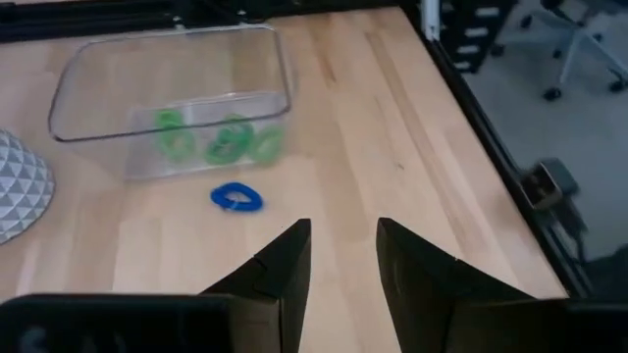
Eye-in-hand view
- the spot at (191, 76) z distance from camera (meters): 0.49
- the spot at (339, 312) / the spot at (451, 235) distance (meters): 0.16
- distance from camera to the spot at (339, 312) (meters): 0.32
